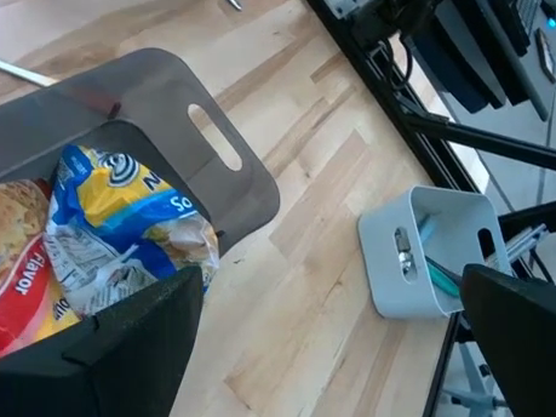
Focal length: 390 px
In this photo, of the point at (120,109) and the point at (465,393), the one closer to the camera is the point at (120,109).
The distance from the camera to the dark grey plastic bin at (167,92) is 28.4 cm.
The real-world distance between the dark grey plastic bin at (167,92) and the point at (84,69) is approximately 8.1 cm.
The depth of the point at (3,95) is 27.2 cm.
The segment joining the point at (156,346) and the point at (132,124) has a length of 27.0 cm.
The direct distance between the point at (465,393) and the point at (307,312) works out to 172.1 cm.
